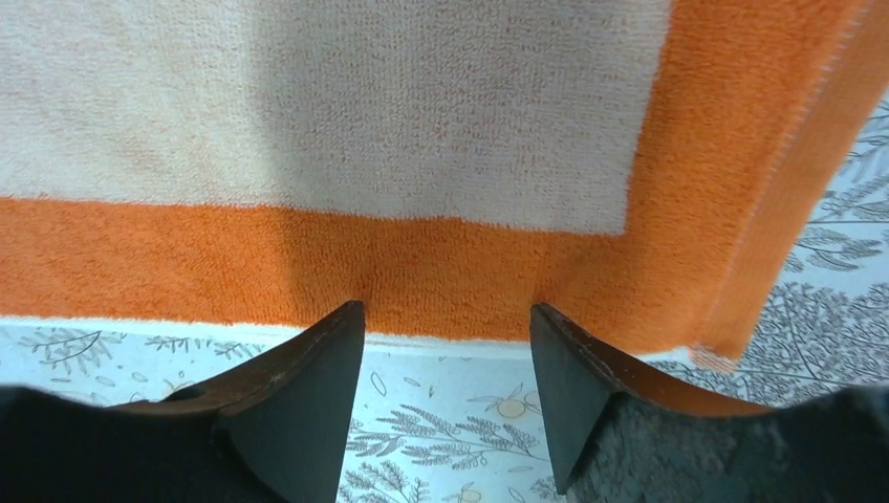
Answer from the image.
how far do I still have to push forward to be even with the orange towel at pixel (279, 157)
[cm] A rough figure will do. Tell me briefly. Estimated 3 cm.
Left or right: which way must the jaws travel to line up with the orange towel? Tell me briefly. I'm going with left.
